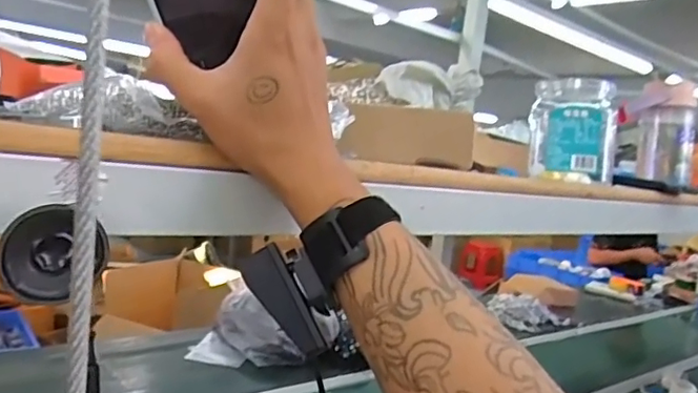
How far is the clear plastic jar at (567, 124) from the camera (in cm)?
79.0
